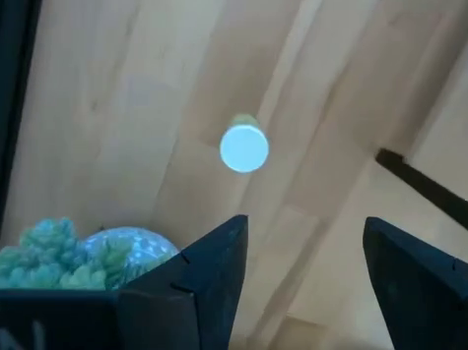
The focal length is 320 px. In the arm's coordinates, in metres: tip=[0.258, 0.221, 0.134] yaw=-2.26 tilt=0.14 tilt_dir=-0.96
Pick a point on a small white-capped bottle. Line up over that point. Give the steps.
Small white-capped bottle: pixel (244, 149)
Going straight down, the gripper lands at: (285, 161)
Gap right in the image ≈ -0.026 m
Gap up in the image ≈ 0.017 m
Image right, in the arm's axes = (cos(yaw), sin(yaw)) = (cos(-2.26), sin(-2.26)) = (-0.636, -0.772)
Image up, in the arm's axes = (-sin(yaw), cos(yaw)) = (0.772, -0.636)
Move = gap right · image right + gap up · image up = -0.026 · (-0.636, -0.772) + 0.017 · (0.772, -0.636) = (0.030, 0.009) m
Goal = tip + move = (0.258, 0.221) + (0.030, 0.009) = (0.288, 0.230) m
Length of the move = √(0.030² + 0.009²) = 0.031 m
Lined up before the move (within 0.02 m)? 0.031 ≥ 0.02, so no
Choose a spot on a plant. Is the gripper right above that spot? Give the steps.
Plant: pixel (69, 246)
Going straight down, the gripper lands at: (285, 161)
Gap right in the image ≈ -0.120 m
Gap up in the image ≈ -0.032 m
Image right, in the arm's axes = (cos(yaw), sin(yaw)) = (cos(-2.26), sin(-2.26)) = (-0.636, -0.772)
Image up, in the arm's axes = (-sin(yaw), cos(yaw)) = (0.772, -0.636)
Move = gap right · image right + gap up · image up = -0.120 · (-0.636, -0.772) + (-0.032) · (0.772, -0.636) = (0.052, 0.113) m
Goal = tip + move = (0.258, 0.221) + (0.052, 0.113) = (0.310, 0.334) m
Length of the move = √(0.052² + 0.113²) = 0.124 m
Lined up (within 0.02 m)? 0.124 ≥ 0.02, so no
